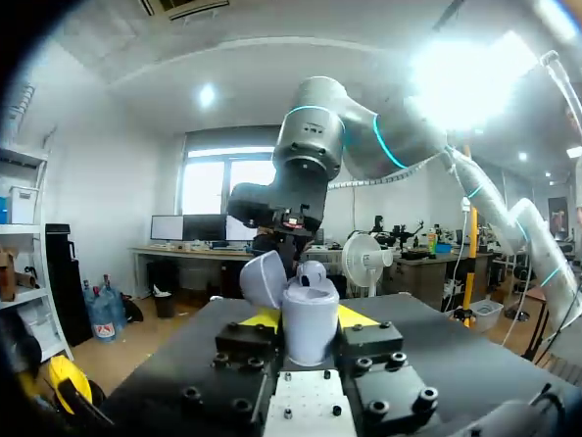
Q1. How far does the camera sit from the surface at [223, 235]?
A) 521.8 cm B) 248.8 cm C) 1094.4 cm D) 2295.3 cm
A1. B

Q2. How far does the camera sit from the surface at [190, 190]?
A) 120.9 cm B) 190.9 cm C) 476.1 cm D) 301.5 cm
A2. D

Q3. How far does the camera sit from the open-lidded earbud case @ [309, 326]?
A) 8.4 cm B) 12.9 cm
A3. A

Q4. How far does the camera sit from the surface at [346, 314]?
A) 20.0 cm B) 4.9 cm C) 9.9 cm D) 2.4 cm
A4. C

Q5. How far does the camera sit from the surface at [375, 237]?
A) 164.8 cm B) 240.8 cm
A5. A

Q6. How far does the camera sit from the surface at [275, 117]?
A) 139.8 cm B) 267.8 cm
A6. B

